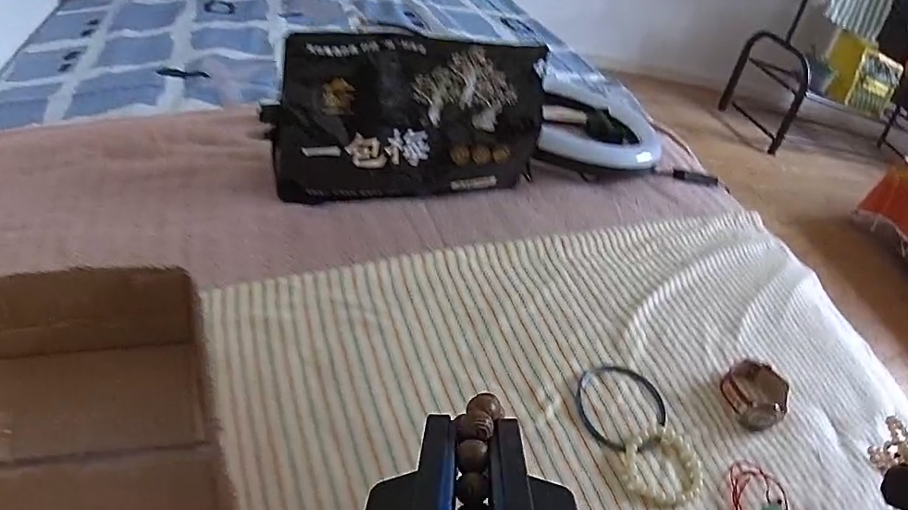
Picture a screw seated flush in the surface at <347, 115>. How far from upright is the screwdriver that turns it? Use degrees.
About 74°
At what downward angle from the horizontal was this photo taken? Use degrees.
About 38°
